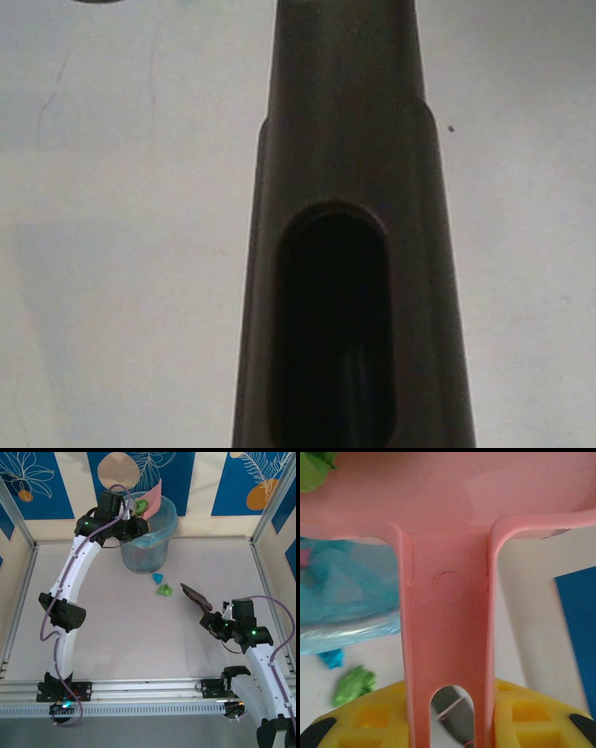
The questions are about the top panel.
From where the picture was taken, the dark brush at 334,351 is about 2.5 inches away.
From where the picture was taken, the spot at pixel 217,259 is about 12.9 inches away.
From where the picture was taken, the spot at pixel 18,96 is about 19.8 inches away.
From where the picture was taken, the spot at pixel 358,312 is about 2.6 inches away.
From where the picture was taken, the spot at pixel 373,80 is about 2.9 inches away.
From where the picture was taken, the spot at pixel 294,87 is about 3.0 inches away.
